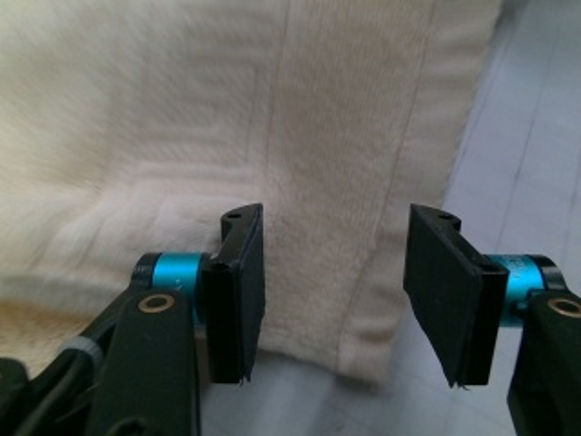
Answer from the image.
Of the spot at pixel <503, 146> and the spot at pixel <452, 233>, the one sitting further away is the spot at pixel <503, 146>.
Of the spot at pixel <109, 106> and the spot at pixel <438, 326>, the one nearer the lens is the spot at pixel <438, 326>.
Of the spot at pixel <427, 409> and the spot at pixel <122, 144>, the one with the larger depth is the spot at pixel <122, 144>.
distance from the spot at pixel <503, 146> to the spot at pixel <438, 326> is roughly 0.122 meters
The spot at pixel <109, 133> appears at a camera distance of 0.161 meters.
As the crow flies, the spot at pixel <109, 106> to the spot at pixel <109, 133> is 0.013 meters.
